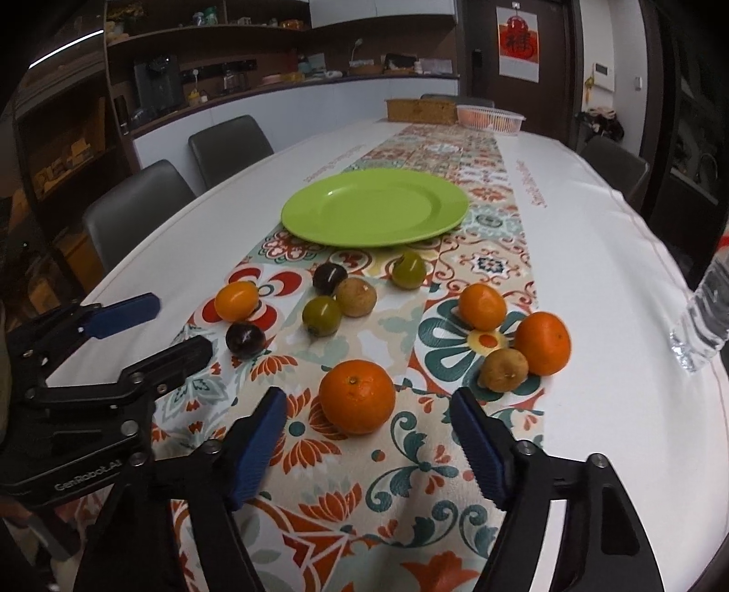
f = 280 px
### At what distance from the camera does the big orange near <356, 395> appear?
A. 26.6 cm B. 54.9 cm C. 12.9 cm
C

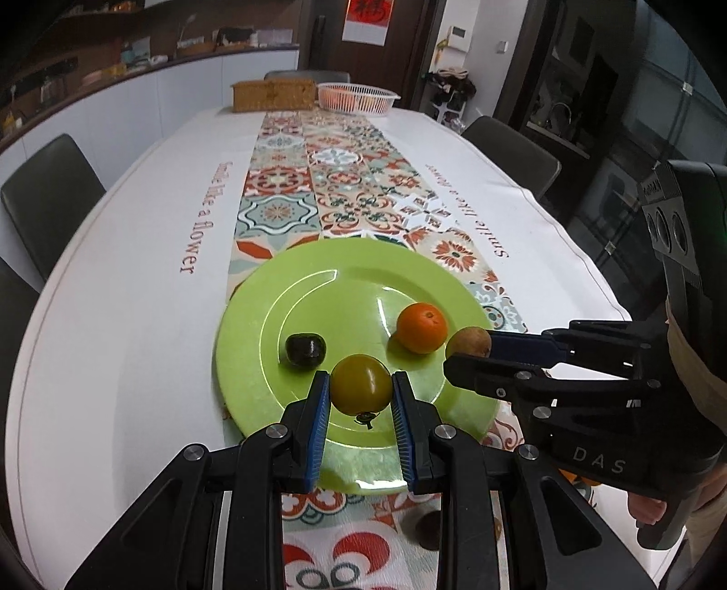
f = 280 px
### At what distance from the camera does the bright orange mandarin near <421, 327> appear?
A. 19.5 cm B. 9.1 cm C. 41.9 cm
A

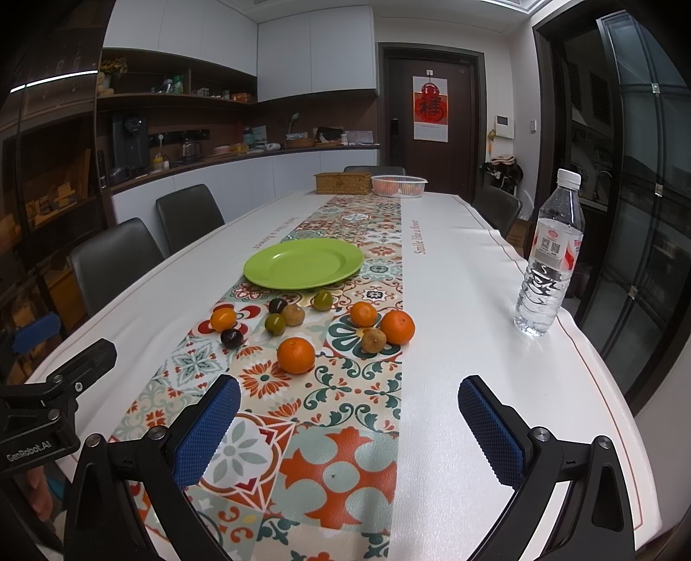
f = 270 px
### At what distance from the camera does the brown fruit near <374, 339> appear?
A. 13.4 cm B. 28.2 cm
B

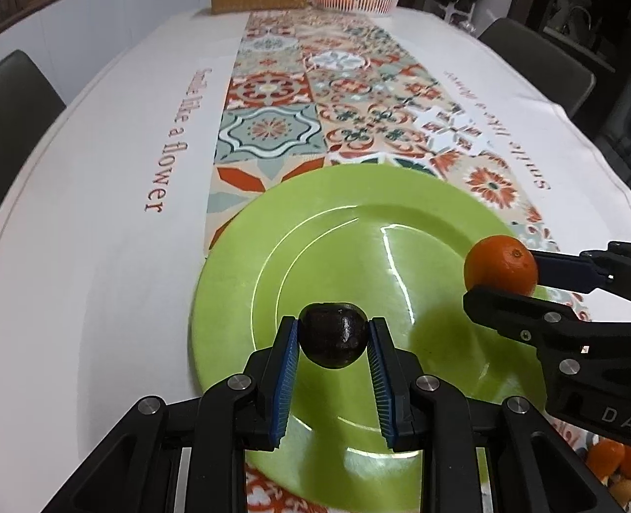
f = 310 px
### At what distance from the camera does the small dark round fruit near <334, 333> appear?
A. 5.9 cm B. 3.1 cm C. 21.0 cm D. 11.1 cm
D

